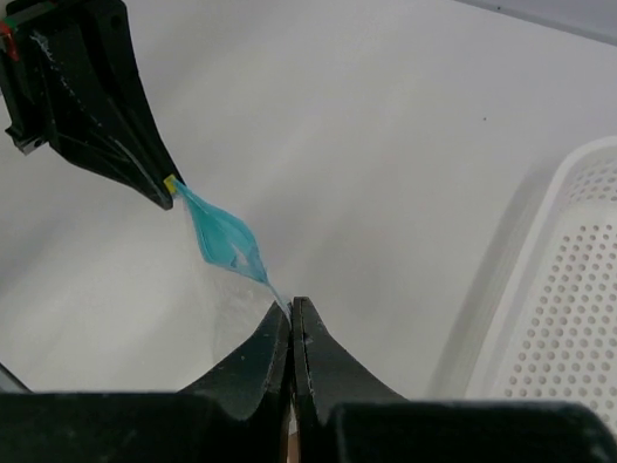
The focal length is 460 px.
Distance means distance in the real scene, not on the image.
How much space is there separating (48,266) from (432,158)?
45.6 cm

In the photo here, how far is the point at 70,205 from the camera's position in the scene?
21.97 inches

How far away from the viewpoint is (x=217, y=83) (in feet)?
2.05

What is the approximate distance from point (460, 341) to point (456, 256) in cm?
8.7

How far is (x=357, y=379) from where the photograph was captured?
0.08m

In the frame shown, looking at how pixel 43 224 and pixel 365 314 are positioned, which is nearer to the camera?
pixel 365 314

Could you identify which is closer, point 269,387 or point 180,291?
point 269,387

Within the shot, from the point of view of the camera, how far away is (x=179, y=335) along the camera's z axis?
460 mm

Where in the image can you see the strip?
[223, 239]

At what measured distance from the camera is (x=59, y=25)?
0.746 ft

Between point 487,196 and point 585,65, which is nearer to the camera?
point 487,196

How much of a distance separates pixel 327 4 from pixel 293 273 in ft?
1.41

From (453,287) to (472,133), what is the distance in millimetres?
195

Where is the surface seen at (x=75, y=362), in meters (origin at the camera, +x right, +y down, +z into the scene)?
(-0.238, 0.134, 0.459)

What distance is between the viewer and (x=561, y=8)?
1.945 feet

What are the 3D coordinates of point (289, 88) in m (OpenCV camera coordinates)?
(-0.025, -0.187, 0.605)

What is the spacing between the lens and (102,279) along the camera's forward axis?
1.648 feet

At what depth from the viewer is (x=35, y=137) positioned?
0.937 feet
